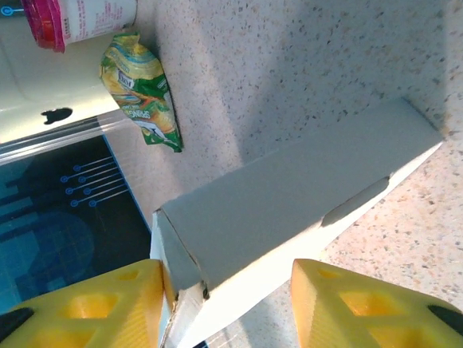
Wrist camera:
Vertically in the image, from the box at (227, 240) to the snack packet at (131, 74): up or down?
Up.
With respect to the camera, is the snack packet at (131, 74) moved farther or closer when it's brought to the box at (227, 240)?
Closer.
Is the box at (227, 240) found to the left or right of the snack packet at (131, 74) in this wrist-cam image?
Right.
